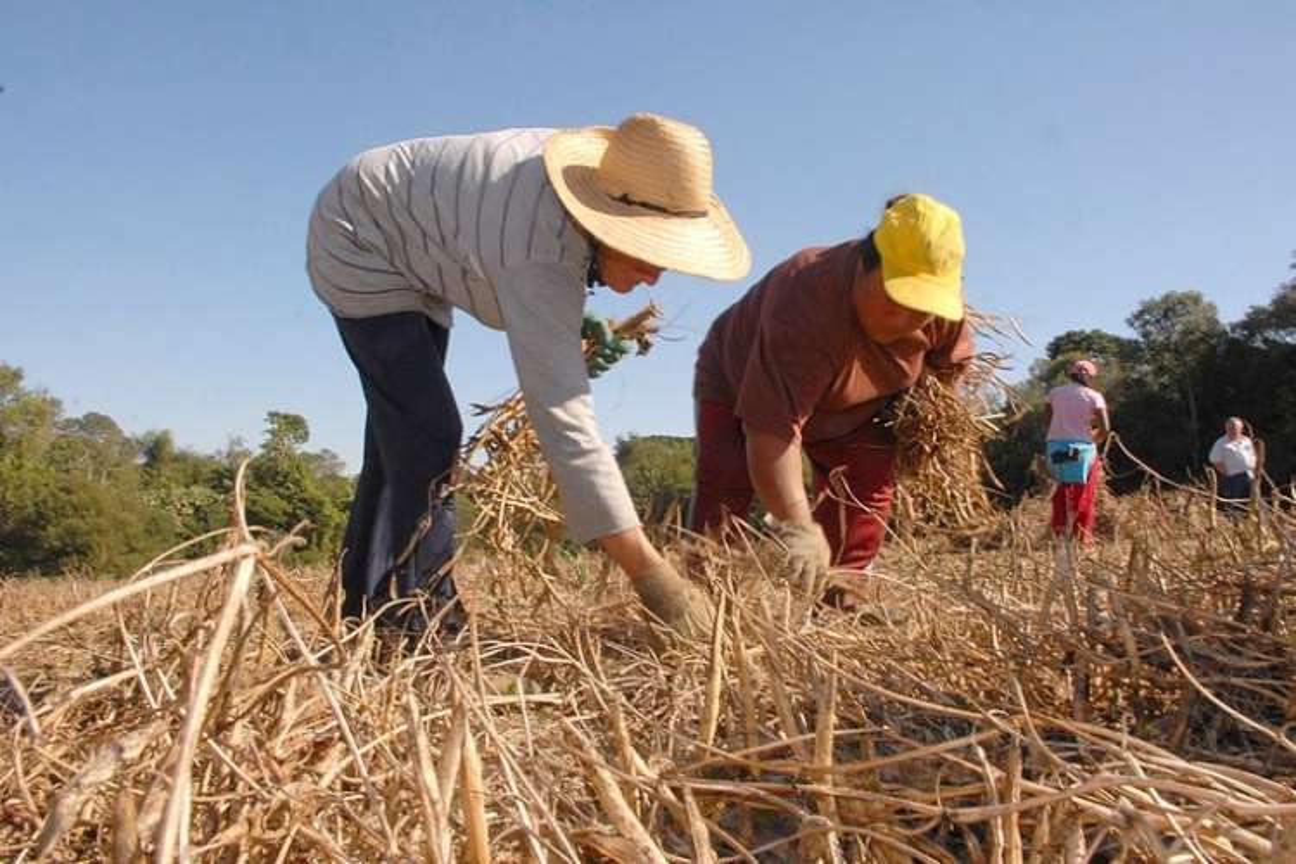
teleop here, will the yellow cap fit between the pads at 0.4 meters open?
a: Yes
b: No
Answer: a
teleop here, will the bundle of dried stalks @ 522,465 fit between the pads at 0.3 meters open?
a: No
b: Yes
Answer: b
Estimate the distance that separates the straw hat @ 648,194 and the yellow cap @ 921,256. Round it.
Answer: 0.6 meters.
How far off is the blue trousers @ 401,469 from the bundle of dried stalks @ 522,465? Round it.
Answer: 0.4 meters.
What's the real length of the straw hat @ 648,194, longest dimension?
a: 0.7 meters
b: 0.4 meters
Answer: b
